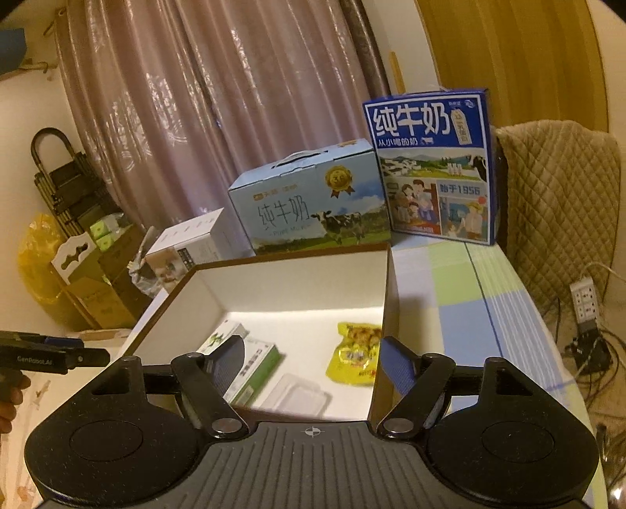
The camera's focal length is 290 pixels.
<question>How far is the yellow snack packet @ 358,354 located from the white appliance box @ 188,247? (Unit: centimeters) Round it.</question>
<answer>~42 centimeters</answer>
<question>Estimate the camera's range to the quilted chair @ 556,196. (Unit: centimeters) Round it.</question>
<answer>~46 centimeters</answer>
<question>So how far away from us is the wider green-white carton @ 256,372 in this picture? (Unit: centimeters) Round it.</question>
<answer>~38 centimeters</answer>
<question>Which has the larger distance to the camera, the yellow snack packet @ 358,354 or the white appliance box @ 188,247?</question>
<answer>The white appliance box</answer>
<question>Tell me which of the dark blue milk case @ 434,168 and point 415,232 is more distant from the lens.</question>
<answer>Point 415,232</answer>
